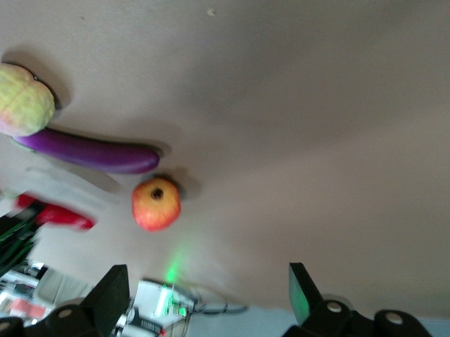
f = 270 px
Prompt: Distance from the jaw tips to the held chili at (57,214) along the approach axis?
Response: Along the tool axis, the held chili at (57,214) sits beyond the tool tip by 331 mm.

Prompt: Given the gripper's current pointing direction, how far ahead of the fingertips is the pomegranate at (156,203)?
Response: The forward distance from the fingertips along the gripper's pointing direction to the pomegranate at (156,203) is 214 mm.

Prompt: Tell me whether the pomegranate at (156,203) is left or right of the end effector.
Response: To line up with the pomegranate at (156,203), the gripper must shift left.

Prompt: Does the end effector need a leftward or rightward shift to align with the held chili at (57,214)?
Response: To center on the held chili at (57,214), the arm must translate left.

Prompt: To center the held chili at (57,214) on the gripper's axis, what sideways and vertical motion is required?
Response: In the end effector's frame, pointing the fingers straight at the held chili at (57,214) calls for a shift of 298 mm left and 61 mm down.

